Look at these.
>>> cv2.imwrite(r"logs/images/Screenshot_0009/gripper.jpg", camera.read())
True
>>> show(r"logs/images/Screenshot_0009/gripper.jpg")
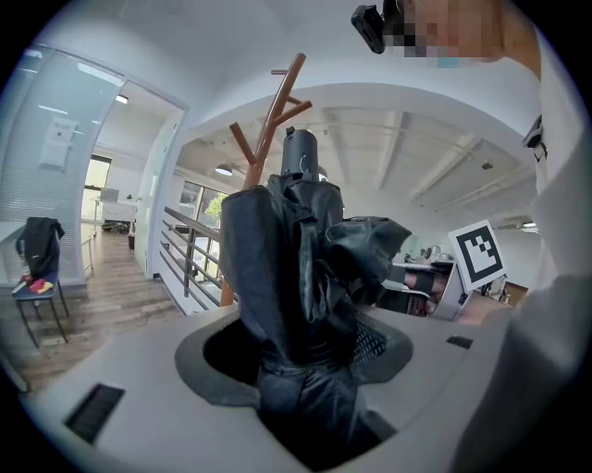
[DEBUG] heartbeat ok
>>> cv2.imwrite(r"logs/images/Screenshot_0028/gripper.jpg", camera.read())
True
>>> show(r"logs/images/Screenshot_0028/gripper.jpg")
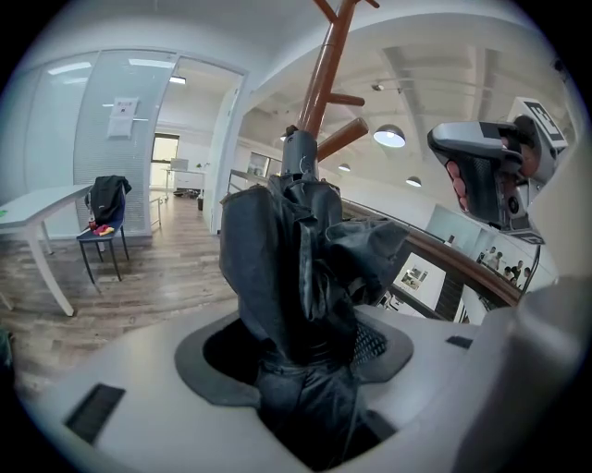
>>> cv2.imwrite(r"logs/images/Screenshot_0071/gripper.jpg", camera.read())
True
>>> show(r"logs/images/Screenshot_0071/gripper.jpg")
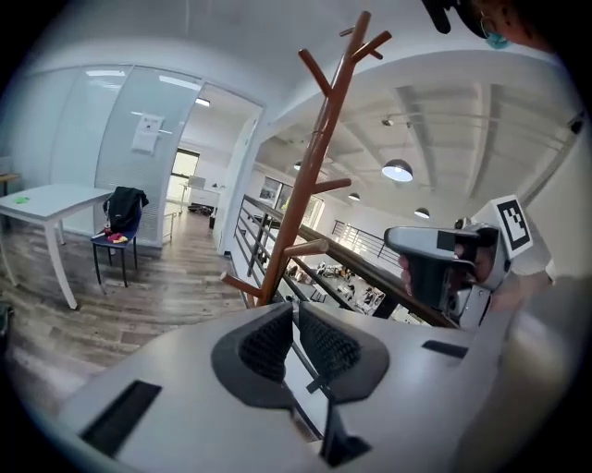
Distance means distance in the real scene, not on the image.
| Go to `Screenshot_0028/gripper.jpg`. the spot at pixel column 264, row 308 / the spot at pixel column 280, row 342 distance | 0.023m |
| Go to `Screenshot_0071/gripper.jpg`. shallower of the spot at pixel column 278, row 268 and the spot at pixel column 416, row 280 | the spot at pixel column 416, row 280 |
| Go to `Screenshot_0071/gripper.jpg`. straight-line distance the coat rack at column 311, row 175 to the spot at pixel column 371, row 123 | 3.960m |
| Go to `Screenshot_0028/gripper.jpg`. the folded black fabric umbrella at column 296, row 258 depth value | 0.078m |
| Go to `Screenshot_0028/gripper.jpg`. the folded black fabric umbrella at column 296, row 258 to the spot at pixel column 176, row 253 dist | 2.006m |
